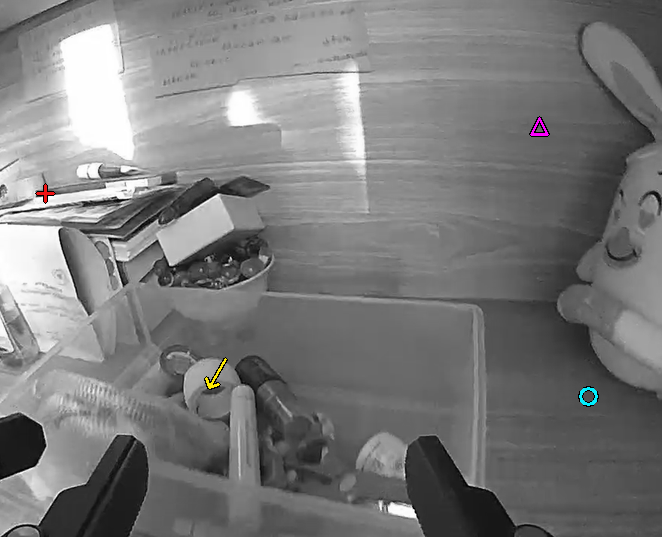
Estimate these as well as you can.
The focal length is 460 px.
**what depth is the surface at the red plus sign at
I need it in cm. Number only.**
41.7

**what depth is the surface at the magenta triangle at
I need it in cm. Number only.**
35.3

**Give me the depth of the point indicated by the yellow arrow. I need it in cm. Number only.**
28.5

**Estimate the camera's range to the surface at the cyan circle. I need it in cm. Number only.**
29.4

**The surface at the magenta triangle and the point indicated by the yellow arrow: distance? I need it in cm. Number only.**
33.0

